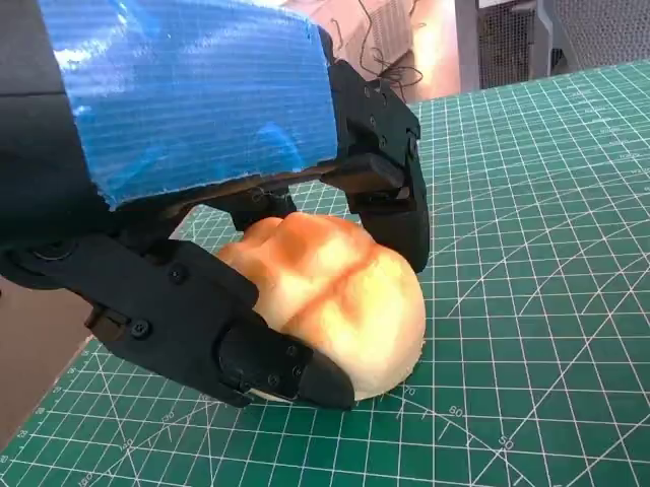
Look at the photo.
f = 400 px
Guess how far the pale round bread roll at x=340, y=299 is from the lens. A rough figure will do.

12 centimetres.

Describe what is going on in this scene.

A black robotic gripper with blue tape on it is positioned around a golden-brown item that looks like a bread bun. Beneath it is a green mat printed with white grid lines, angles and numbers. Some cables and other items are visible in the background.

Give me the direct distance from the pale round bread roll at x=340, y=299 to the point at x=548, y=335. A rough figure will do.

7 centimetres.

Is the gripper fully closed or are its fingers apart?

Its fingers are apart, open around an object.

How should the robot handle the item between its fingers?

Gently, without squashing it.

